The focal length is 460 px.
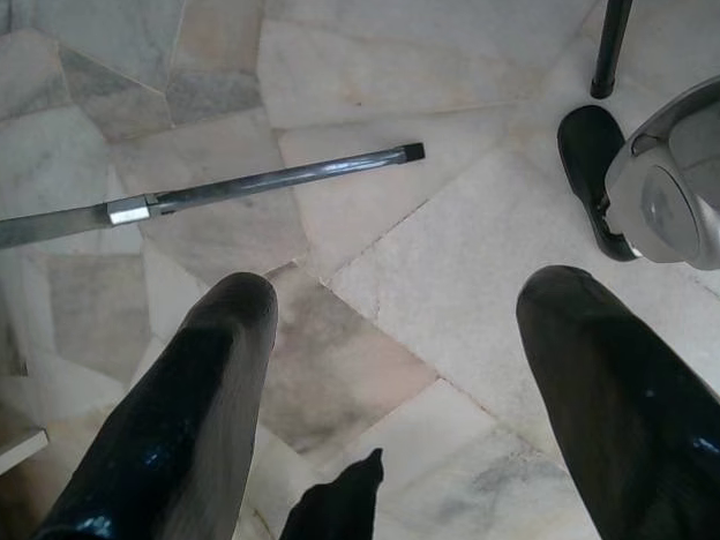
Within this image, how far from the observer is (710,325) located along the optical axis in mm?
559

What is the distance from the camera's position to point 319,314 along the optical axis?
72.4 centimetres

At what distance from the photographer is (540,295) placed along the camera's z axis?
93 millimetres

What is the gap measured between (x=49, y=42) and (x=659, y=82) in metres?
0.89

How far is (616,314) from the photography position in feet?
0.25

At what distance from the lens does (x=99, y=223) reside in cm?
40.7

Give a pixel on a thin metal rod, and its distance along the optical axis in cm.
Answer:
(257, 184), 49.3 cm

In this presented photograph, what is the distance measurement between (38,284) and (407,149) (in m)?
0.80

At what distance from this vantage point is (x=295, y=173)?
515 mm

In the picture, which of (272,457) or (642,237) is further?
(272,457)

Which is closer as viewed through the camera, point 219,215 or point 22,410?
point 219,215

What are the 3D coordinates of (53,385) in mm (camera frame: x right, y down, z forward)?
(-664, 252, 1003)

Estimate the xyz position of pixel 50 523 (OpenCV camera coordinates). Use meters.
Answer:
(-0.033, 0.027, 0.050)

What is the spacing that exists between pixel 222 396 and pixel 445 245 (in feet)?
1.94

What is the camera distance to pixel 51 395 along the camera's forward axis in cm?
101.7

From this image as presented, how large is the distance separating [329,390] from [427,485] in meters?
0.22

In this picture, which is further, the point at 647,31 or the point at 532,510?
the point at 532,510

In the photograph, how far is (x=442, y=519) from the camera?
2.493 ft
